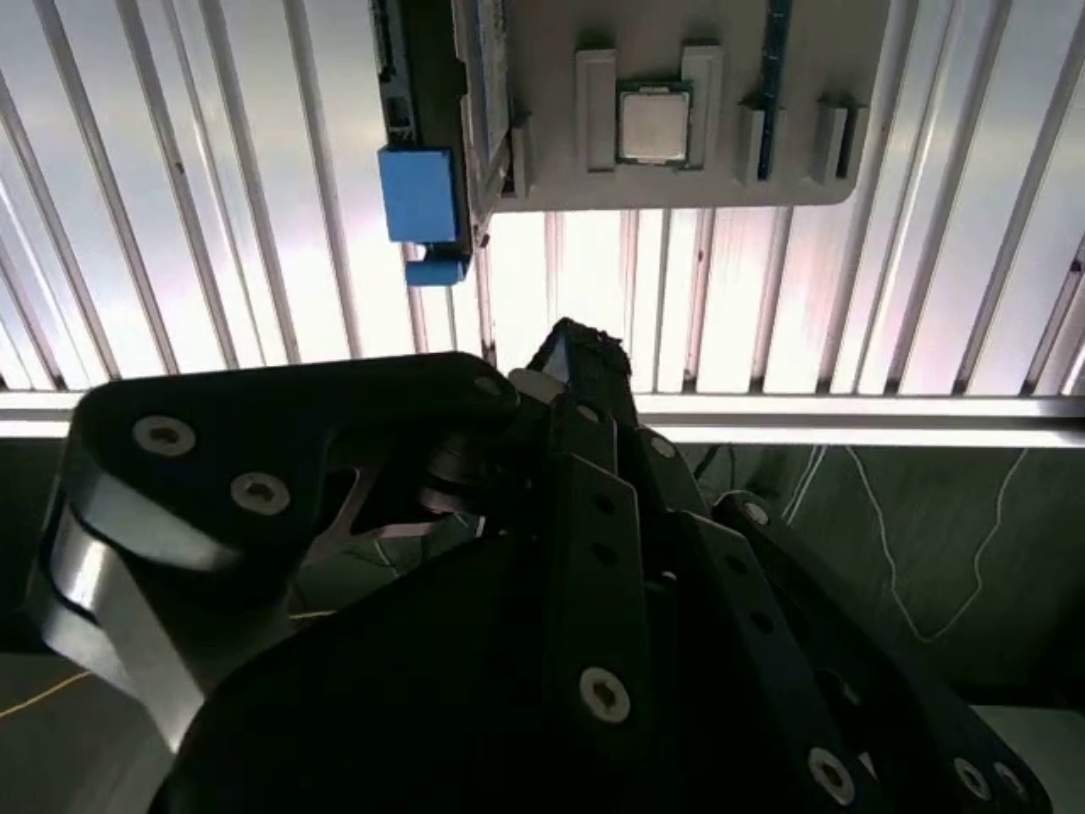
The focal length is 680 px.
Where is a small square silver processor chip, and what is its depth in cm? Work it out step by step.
Pixel: (653, 114)
Edge pixels: (654, 87), (654, 163)
Size in the image = 163 - 87 = 76 px
Actual size ≈ 3.4 cm
Distance = focal length × actual size / size in the image = 680 × 3.4 / 76 = 30.4 cm
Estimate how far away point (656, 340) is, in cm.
39.4
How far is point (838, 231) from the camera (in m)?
0.353
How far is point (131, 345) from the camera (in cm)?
41.1
